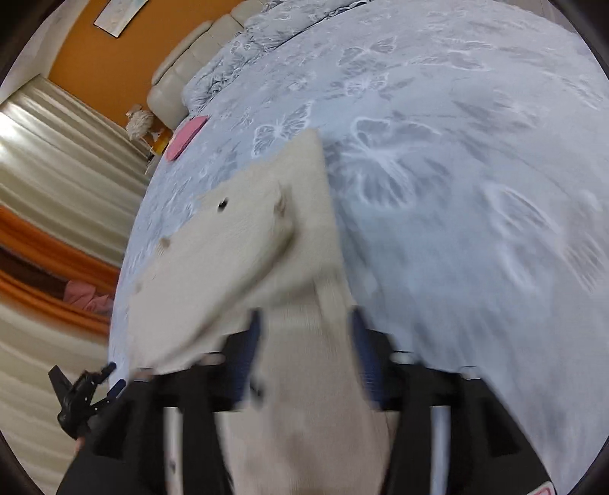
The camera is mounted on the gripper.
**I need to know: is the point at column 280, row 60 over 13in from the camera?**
yes

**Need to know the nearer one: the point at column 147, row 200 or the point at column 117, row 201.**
point at column 147, row 200

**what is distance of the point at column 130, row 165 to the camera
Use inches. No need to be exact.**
60

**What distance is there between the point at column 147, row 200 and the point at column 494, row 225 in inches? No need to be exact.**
43

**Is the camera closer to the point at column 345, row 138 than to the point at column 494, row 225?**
no

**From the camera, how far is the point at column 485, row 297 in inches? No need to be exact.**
4

